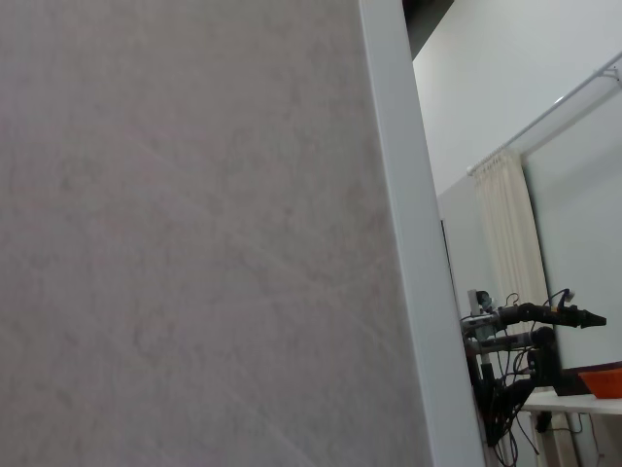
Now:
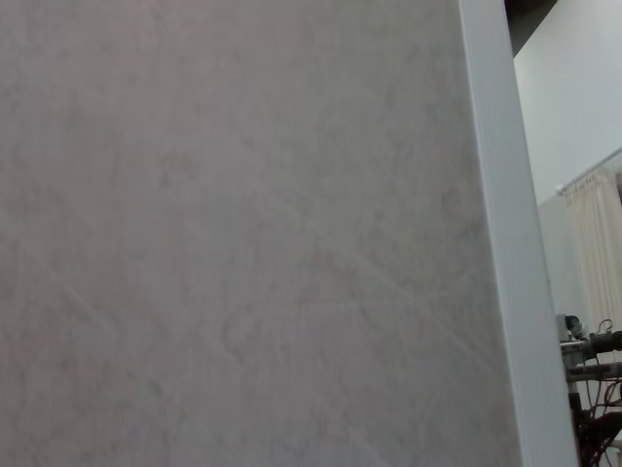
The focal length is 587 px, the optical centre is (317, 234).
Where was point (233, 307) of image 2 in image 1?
[144, 311]
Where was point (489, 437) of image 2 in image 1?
[398, 418]
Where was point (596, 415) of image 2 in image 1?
[507, 384]
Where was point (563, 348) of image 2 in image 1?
[473, 323]
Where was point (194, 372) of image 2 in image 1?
[106, 378]
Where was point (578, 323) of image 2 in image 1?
[488, 297]
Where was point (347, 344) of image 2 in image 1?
[261, 340]
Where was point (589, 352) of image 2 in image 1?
[498, 325]
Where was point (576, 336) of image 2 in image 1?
[487, 309]
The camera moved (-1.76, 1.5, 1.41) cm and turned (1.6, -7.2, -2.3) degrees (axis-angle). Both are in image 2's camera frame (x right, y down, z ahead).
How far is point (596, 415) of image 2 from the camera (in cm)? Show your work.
In image 1: (507, 384)
Lens distortion: small
Corrected for the turn = (507, 384) rotated by (-1.6, 7.2, 2.3) degrees = (587, 419)
Shift in x = 587 − 596 = -9 px, too small to triangulate
Estimated depth ≈ 174.3 cm
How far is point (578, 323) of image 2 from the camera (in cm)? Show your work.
In image 1: (488, 297)
Lens distortion: small
Corrected for the turn = (488, 297) rotated by (-1.6, 7.2, 2.3) degrees = (569, 326)
Shift in x = 569 − 578 = -9 px, too small to triangulate
Estimated depth ≈ 180.1 cm
